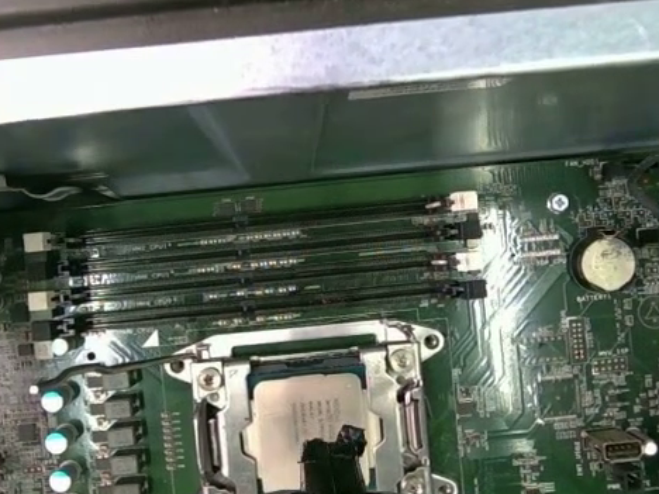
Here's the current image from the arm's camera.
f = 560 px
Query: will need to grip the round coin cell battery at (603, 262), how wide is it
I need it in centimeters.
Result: 2.3 cm.
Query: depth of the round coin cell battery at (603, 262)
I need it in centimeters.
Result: 20.3 cm.
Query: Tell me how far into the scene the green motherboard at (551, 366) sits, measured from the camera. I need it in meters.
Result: 0.209 m.
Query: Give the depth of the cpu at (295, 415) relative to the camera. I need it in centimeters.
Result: 20.0 cm.
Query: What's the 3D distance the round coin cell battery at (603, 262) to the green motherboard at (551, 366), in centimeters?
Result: 4.3 cm.
